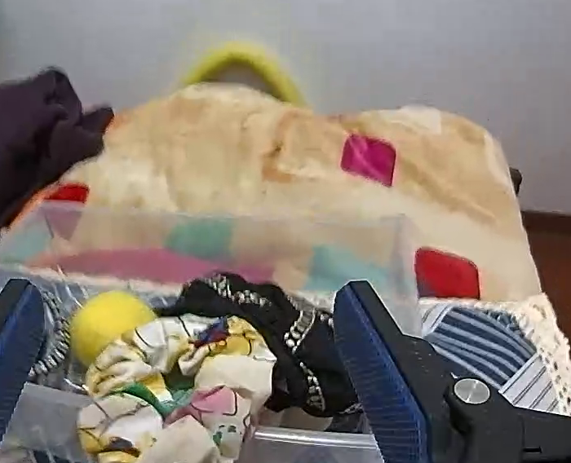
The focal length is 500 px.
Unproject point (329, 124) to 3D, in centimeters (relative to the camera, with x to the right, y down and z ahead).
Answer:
(7.3, -16.8, 78.9)

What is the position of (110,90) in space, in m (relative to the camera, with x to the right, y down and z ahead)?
(-0.577, -0.467, 1.563)

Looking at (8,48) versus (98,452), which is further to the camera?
(8,48)

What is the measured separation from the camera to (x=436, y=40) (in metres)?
1.387

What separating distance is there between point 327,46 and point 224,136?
0.815 meters

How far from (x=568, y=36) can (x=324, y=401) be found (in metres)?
1.572

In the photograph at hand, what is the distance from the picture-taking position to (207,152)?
74.1 centimetres

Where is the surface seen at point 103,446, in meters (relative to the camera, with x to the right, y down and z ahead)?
(-0.062, 0.080, 0.164)

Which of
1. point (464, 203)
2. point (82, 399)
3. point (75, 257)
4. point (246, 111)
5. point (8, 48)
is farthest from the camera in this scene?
point (8, 48)

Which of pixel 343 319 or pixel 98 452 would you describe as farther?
pixel 98 452

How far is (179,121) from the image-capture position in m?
0.786

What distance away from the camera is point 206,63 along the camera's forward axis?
1.462m

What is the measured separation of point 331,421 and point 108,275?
0.698 feet

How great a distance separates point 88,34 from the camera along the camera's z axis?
4.791ft

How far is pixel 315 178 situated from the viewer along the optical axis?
0.692m

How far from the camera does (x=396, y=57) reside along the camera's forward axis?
1429 millimetres

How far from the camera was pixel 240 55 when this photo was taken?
4.719 ft

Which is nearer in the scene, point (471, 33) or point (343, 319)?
point (343, 319)

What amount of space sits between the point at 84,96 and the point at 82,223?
1432 mm

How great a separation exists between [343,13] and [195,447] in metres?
1.416

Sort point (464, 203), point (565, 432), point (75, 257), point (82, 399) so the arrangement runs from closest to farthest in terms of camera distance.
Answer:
1. point (565, 432)
2. point (82, 399)
3. point (75, 257)
4. point (464, 203)

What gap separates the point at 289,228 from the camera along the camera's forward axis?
317mm

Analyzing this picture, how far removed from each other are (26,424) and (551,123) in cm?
167.5
